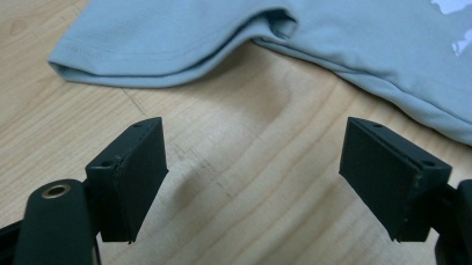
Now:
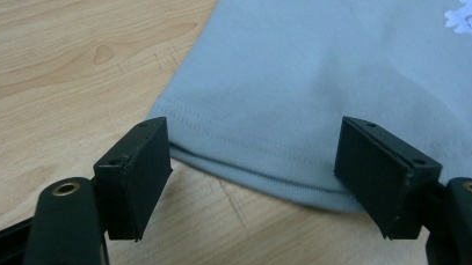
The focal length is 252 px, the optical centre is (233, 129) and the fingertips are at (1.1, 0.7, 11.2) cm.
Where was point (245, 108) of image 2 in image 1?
[137, 35]
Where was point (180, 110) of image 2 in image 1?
[81, 45]
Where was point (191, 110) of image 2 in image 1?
[91, 44]
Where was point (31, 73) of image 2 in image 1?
out of view
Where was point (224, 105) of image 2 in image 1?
[118, 37]
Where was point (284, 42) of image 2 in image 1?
out of view
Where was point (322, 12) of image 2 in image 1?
out of view
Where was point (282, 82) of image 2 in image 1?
[170, 10]
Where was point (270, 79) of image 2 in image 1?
[156, 10]
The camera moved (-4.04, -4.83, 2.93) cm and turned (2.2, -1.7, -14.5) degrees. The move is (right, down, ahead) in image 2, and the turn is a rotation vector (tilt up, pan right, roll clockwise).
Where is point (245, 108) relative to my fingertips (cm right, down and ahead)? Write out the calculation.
Match in image 1: (137, 35)
Lens distortion: small
Without the rotation = (137, 35) rotated by (-2.2, 1.7, 14.5) degrees = (171, 27)
Parallax in y = 27 - 108 = -81 px
Pixels from centre = 27 - 129 = -102 px
Depth = (focal length · move down - pixels from centre · move ahead) / parallax = (252 · (-4.83) - (-102) · 2.93) / (-81) = (-1217.16 - (-298.86)) / (-81) = -918.3 / (-81) = 11.3 cm
Right of the camera = (x - centre x) · depth / focal length = (245 - 233) · 11.3 / 252 = 0.5 cm
Down from the camera = (y - centre y) · depth / focal length = (108 - 129) · 11.3 / 252 = -0.9 cm
From the fingertips = (right, down, depth) - fingertips = (0.5, -0.9, 11.3) - (1.1, 0.7, 11.2) = (-0.6, -1.6, 0.1) cm
Would closing now pinch that exact spot? maybe
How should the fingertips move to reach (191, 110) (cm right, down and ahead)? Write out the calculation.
Match in image 1: (91, 44)
Lens distortion: small
Without the rotation = (91, 44) rotated by (-2.2, 1.7, 14.5) degrees = (126, 25)
Parallax in y = 25 - 110 = -85 px
Pixels from centre = 25 - 129 = -104 px
Depth = (focal length · move down - pixels from centre · move ahead) / parallax = (252 · (-4.83) - (-104) · 2.93) / (-85) = (-1217.16 - (-304.72)) / (-85) = -912.44 / (-85) = 10.7 cm
Right of the camera = (x - centre x) · depth / focal length = (191 - 233) · 10.7 / 252 = -1.8 cm
Down from the camera = (y - centre y) · depth / focal length = (110 - 129) · 10.7 / 252 = -0.8 cm
From the fingertips = (right, down, depth) - fingertips = (-1.8, -0.8, 10.7) - (1.1, 0.7, 11.2) = (-2.9, -1.5, -0.5) cm
Would closing now pinch that exact spot? maybe
